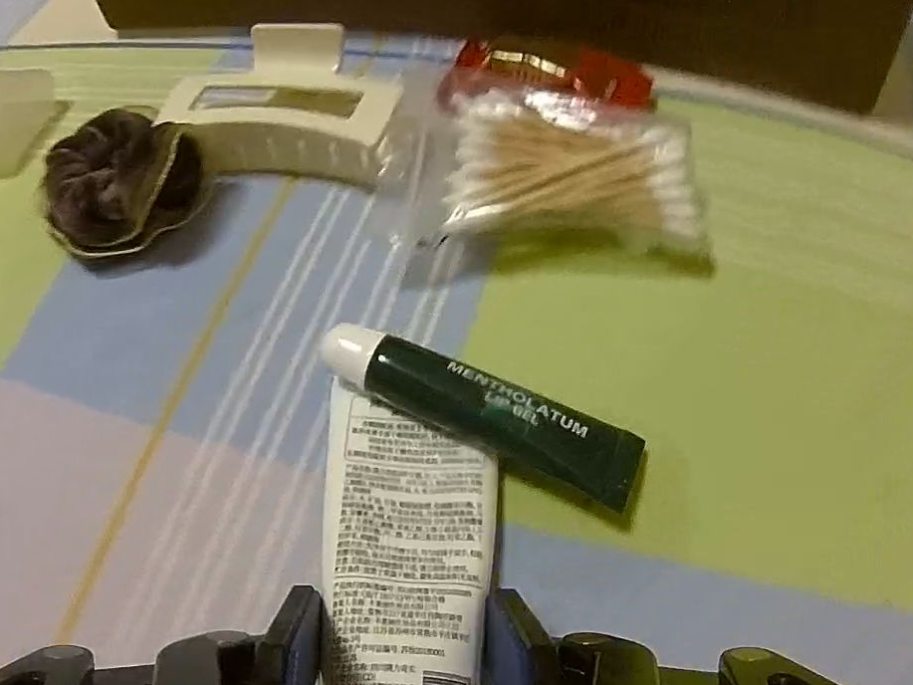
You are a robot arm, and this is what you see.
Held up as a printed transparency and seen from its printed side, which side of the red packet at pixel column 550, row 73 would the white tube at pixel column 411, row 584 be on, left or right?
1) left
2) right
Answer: 1
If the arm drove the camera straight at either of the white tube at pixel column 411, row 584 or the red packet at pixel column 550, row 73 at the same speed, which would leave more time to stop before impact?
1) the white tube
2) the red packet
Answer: 2
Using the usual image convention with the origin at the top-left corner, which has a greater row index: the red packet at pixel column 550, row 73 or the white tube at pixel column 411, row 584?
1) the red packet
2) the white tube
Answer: 2
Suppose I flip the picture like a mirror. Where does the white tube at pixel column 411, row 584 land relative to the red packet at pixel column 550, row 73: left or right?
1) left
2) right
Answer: 2
